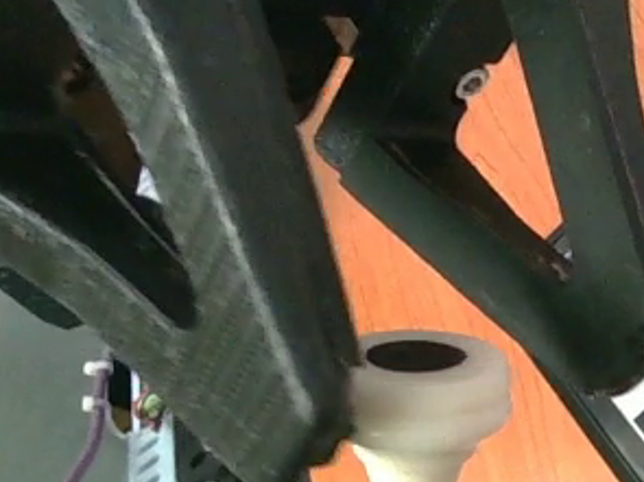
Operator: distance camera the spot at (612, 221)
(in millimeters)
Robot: ~96 mm
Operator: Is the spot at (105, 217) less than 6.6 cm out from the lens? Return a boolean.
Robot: false
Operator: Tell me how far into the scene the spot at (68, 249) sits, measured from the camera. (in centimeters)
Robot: ~9.0 cm
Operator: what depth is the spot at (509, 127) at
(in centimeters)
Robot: ~36.1 cm
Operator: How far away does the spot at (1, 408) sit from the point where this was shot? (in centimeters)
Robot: ~59.9 cm
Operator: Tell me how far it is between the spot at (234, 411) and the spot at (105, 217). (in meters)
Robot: ~0.030 m
